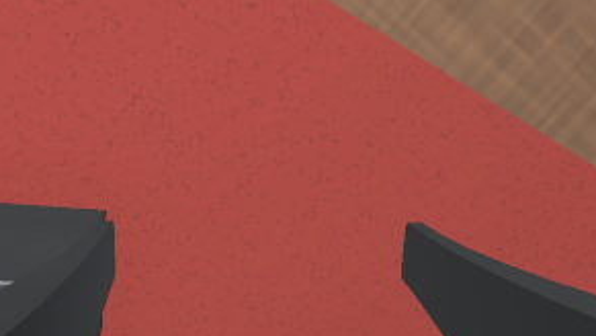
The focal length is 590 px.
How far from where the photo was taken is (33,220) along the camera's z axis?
22.3 cm

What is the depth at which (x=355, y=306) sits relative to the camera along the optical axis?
0.279 m

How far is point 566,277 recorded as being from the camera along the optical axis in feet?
0.962

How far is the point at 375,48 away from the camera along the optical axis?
0.255 m

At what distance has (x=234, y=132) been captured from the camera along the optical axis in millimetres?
252

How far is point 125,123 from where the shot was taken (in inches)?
9.56

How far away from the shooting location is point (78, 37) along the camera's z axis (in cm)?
23.3

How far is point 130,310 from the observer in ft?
0.854
